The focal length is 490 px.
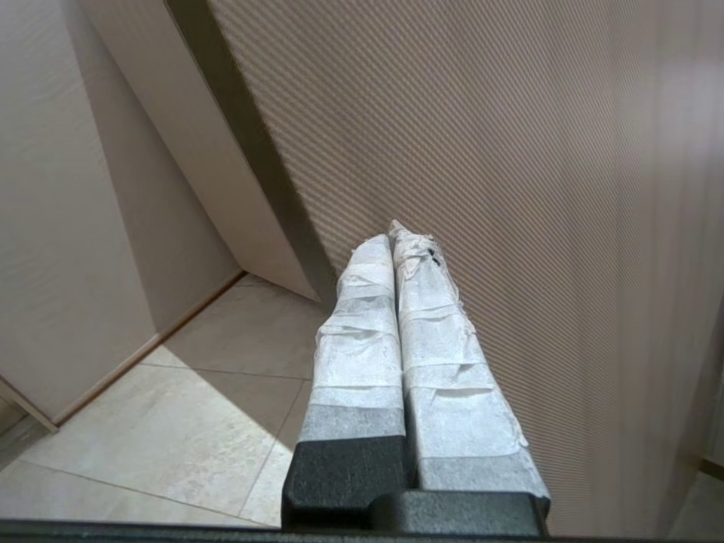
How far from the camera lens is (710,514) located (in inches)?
27.63

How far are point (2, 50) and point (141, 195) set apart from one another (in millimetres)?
446

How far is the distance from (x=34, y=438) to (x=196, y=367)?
1.591ft

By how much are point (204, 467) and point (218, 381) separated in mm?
256

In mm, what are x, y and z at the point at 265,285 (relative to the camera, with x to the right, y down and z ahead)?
(-313, 45, 1556)

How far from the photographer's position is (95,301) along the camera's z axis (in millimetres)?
1304

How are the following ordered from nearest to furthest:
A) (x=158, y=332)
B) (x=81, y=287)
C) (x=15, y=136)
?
1. (x=15, y=136)
2. (x=81, y=287)
3. (x=158, y=332)

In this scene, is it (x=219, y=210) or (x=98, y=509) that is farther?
(x=219, y=210)

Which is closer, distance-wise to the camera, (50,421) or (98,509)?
(98,509)

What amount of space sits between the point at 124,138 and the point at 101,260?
1.088ft

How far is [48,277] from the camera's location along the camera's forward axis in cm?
119.3

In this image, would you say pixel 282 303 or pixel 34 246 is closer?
pixel 34 246

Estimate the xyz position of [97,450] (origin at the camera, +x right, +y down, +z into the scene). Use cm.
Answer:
(-67.5, 45.7, 121.1)

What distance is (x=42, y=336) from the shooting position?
121.5 centimetres

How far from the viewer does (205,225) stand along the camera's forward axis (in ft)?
4.93

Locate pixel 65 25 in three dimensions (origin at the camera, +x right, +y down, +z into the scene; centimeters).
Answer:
(-67.8, -56.4, 108.6)

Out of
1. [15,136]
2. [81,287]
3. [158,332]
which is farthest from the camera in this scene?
[158,332]

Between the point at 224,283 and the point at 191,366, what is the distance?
13.13 inches

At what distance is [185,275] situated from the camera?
1.50m

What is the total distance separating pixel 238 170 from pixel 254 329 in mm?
495

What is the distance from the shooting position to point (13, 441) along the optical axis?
4.255 ft

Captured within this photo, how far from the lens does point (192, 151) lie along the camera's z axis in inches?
48.15

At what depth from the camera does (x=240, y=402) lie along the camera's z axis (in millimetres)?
1191
